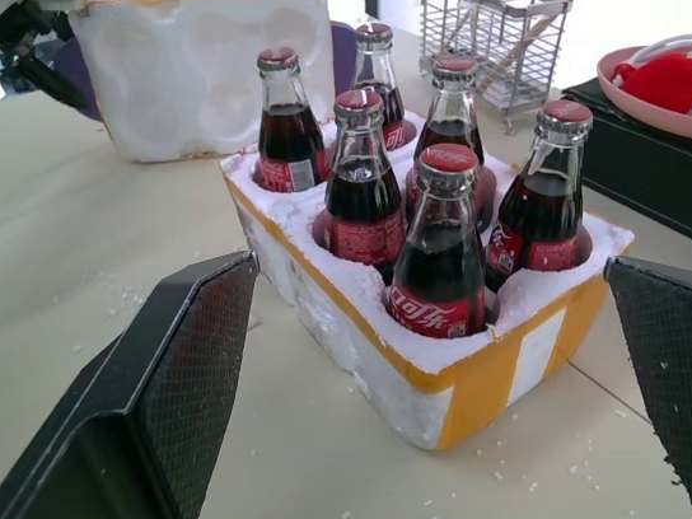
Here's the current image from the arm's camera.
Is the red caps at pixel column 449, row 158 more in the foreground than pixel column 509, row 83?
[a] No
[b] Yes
[b] Yes
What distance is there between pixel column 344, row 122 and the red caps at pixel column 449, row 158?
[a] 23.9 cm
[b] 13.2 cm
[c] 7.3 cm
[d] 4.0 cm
[c] 7.3 cm
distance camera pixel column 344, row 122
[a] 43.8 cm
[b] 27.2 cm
[b] 27.2 cm
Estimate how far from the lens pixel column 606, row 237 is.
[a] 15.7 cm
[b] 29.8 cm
[b] 29.8 cm
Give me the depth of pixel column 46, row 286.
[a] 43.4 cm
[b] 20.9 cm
[a] 43.4 cm
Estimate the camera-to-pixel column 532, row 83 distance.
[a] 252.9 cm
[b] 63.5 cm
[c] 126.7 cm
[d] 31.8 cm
[b] 63.5 cm
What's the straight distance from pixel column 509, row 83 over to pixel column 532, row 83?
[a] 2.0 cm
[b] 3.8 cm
[b] 3.8 cm
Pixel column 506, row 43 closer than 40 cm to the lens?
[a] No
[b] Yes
[a] No
